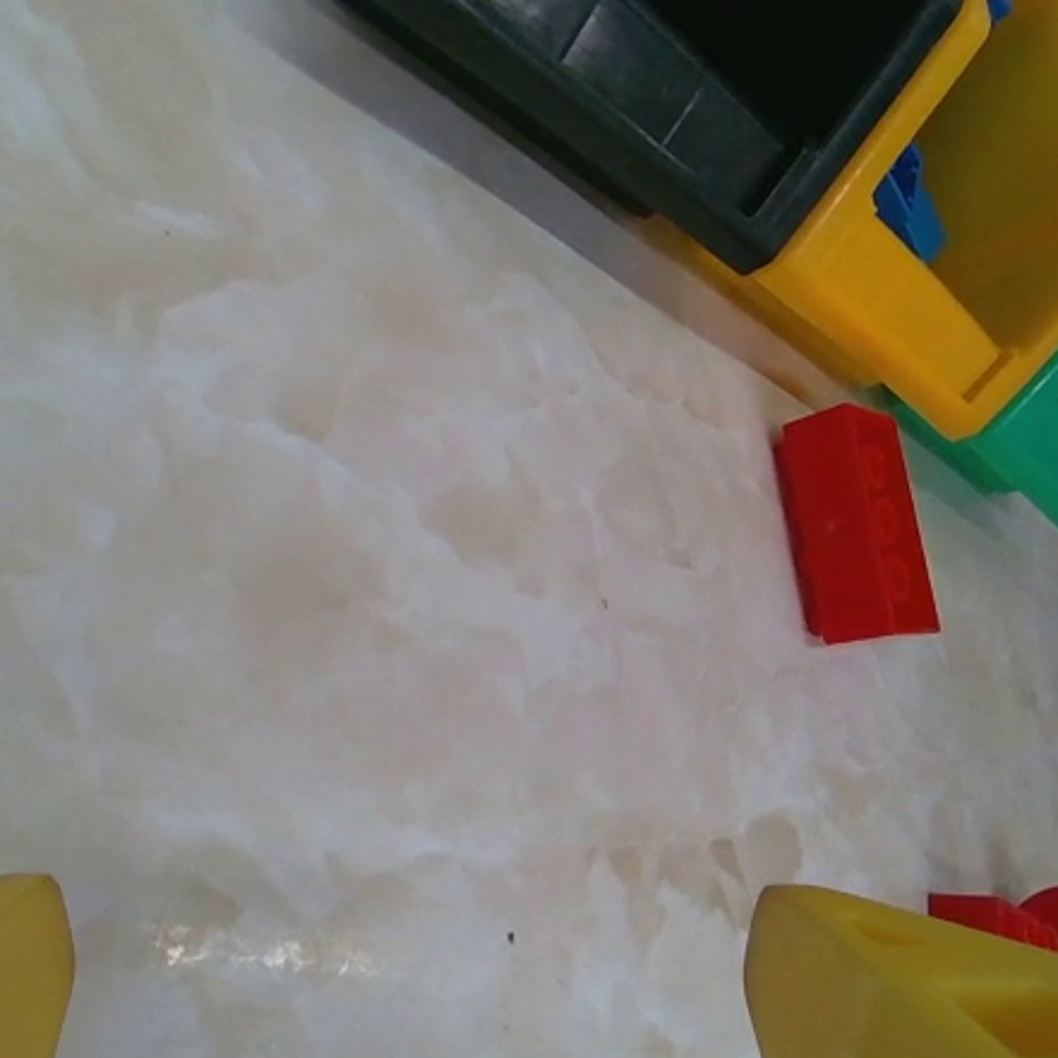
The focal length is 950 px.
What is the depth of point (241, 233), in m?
0.163
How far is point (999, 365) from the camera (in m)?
0.280
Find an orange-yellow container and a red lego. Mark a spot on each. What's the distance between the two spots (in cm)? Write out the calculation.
Orange-yellow container: pixel (958, 329), depth: about 26.6 cm
Red lego: pixel (862, 564), depth: about 25.0 cm
Gap across the image: about 7.6 cm
Depth gap = 26.6 - 25.0 = 1.6 cm
Straight-line distance = sqrt(gap across the image^2 + depth gap^2) = sqrt(7.6^2 + 1.6^2) = 7.8 cm
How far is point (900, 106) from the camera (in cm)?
20.7
